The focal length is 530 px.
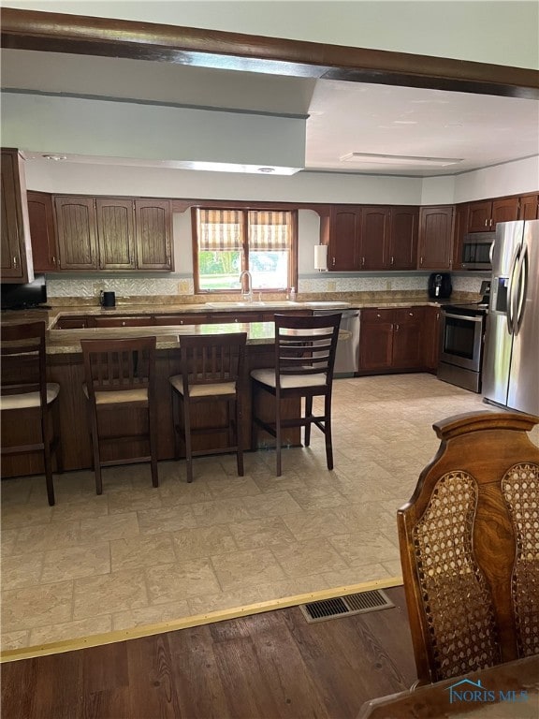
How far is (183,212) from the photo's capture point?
6285mm

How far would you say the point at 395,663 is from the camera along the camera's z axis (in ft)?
6.38

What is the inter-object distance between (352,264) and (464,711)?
633cm

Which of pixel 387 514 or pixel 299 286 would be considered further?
pixel 299 286

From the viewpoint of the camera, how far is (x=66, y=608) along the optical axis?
2268 mm

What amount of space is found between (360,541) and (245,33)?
2.37m

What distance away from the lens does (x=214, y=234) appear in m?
6.60

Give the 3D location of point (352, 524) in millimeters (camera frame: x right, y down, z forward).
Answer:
(469, 935, 3002)

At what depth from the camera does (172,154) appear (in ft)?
12.6

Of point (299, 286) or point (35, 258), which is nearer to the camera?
point (35, 258)

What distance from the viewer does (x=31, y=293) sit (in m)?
5.61

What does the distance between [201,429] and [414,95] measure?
257 centimetres

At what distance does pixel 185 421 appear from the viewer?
3.46 metres

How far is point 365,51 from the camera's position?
1.81 m

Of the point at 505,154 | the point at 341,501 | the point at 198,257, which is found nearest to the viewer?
the point at 341,501

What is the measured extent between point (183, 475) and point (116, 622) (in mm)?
1529

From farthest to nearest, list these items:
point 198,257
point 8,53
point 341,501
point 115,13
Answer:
point 198,257
point 341,501
point 8,53
point 115,13

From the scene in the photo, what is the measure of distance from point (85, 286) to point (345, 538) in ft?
15.1

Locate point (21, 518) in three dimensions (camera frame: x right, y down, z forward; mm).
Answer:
(-1426, 910, 3043)

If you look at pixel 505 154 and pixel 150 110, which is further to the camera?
pixel 505 154

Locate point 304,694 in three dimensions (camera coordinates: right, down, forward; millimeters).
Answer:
(119, 1137, 1802)

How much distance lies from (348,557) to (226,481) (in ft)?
3.77

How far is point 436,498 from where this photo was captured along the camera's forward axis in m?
1.12
